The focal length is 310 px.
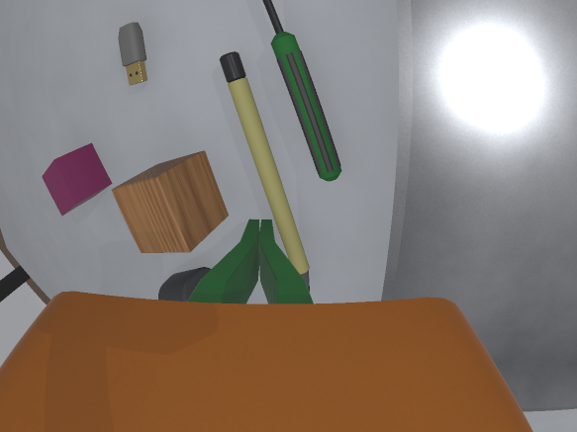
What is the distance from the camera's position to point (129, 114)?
168 mm

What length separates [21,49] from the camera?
179 mm

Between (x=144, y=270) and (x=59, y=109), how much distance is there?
154 millimetres

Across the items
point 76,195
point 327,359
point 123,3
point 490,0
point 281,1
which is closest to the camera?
point 327,359

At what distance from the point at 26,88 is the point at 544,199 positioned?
0.390m

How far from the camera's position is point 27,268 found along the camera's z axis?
422mm

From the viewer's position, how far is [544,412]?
165 mm

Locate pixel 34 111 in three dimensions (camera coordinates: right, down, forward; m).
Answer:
(-0.236, -0.097, 0.207)

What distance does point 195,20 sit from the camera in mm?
126

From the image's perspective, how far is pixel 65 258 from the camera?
1.006 feet

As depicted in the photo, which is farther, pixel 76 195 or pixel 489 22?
pixel 76 195

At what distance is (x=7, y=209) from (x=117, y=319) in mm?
487

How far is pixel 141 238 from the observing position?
6.05 inches

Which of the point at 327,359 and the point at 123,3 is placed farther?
the point at 123,3

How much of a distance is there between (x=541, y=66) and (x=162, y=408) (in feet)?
0.521

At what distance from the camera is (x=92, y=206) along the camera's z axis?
0.749 ft

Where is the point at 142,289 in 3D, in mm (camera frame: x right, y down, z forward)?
(-135, 68, 258)
